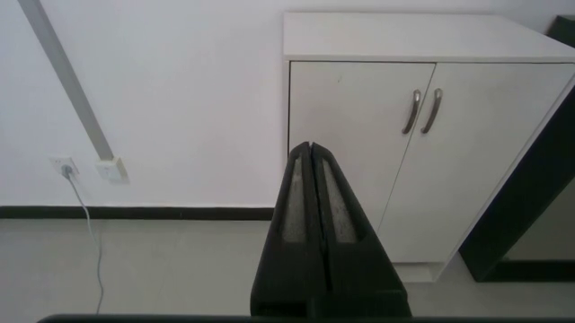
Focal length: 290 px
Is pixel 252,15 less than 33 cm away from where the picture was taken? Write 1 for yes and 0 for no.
0
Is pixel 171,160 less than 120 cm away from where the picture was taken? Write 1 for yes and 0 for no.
1
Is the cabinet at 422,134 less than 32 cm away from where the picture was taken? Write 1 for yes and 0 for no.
0
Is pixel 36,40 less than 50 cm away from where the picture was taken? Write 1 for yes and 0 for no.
0
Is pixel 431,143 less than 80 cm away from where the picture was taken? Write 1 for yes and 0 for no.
1
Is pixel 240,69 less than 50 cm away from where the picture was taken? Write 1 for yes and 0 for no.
0
